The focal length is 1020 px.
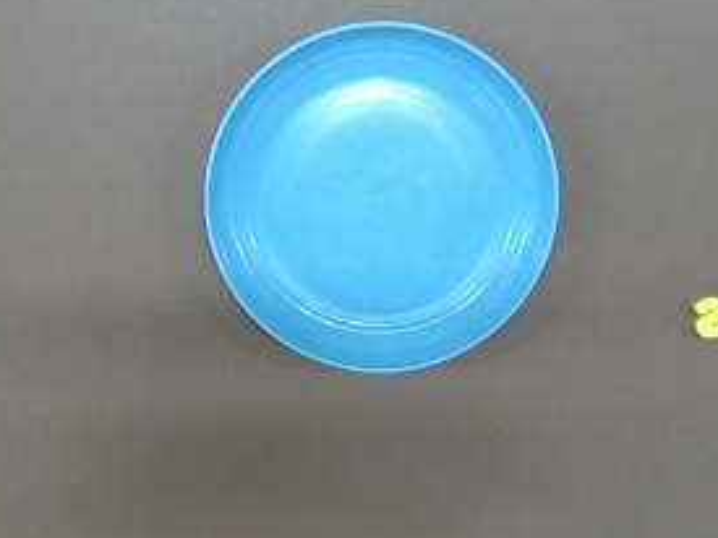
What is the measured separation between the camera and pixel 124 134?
57.7cm

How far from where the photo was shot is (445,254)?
0.59 meters

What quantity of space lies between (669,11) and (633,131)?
0.07m

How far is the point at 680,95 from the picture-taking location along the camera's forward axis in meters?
0.59

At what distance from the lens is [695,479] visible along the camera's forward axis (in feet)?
2.07

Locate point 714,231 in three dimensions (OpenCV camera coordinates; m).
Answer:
(0.207, -0.023, 0.603)

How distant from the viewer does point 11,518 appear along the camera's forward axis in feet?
2.02

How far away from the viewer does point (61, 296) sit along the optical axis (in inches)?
23.35

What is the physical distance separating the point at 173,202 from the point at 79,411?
14.0 cm

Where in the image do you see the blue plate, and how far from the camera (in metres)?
(385, 197), 0.582 metres

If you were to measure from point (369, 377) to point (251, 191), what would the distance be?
13.2 centimetres

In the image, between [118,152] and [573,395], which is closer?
[118,152]

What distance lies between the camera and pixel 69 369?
0.60 meters

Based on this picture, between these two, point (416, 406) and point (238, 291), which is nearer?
point (238, 291)

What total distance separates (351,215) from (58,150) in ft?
0.57

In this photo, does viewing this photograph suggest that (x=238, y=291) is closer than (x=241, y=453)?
Yes

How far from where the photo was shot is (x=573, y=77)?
1.912ft

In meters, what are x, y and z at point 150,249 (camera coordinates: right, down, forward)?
(-0.123, -0.012, 0.590)
